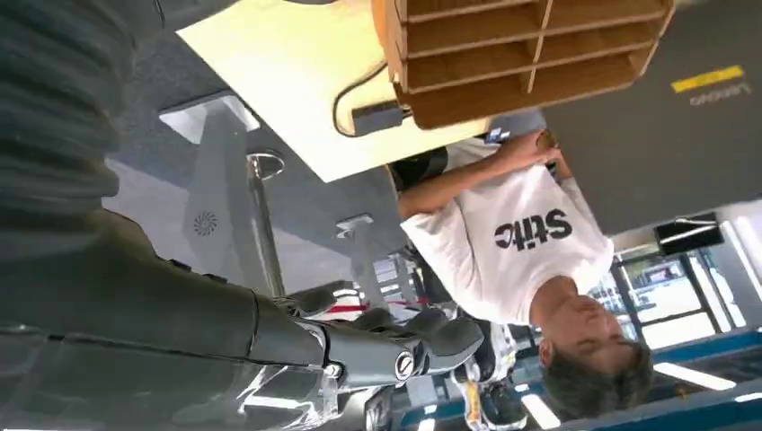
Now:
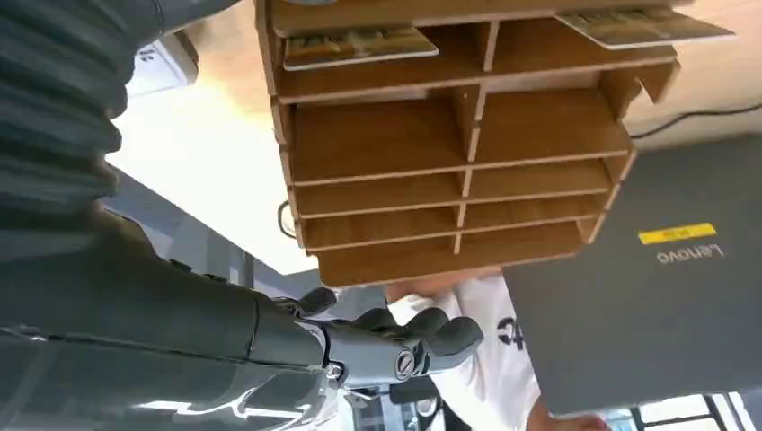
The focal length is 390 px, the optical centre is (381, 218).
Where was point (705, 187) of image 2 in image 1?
[735, 34]
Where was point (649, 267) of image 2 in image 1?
[683, 109]
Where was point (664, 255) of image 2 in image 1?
[696, 99]
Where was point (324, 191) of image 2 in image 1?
[426, 31]
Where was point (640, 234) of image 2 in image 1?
[673, 84]
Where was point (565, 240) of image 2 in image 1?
[621, 72]
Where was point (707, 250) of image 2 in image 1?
[736, 89]
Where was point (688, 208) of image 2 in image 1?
[718, 55]
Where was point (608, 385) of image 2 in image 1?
[653, 206]
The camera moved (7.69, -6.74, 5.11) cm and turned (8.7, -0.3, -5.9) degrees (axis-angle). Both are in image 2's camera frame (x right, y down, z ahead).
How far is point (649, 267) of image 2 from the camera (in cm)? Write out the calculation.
In image 1: (683, 109)
Lens distortion: small
Without the rotation = (683, 109) rotated by (-8.7, 0.3, 5.9) degrees = (685, 201)
Parallax in y = 201 − 267 = -66 px
Pixels from centre = 201 − 218 = -17 px
Depth = (focal length × move down − pixels from centre × move ahead) ÷ parallax = (390 × (-6.74) − (-17) × 5.11) ÷ (-66) = (-2628.6 − (-86.87)) ÷ (-66) = -2541.73 ÷ (-66) = 38.5 cm
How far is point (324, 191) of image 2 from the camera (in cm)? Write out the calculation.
In image 1: (426, 31)
Lens distortion: small
Without the rotation = (426, 31) rotated by (-8.7, 0.3, 5.9) degrees = (440, 104)
Parallax in x = 440 − 324 = 116 px
Pixels from centre = 440 − 381 = 59 px
Depth = (focal length × move right − pixels from centre × move ahead) ÷ parallax = (390 × 7.69 − 59 × 5.11) ÷ 116 = (2999.1 − 301.49) ÷ 116 = 2697.61 ÷ 116 = 23.3 cm
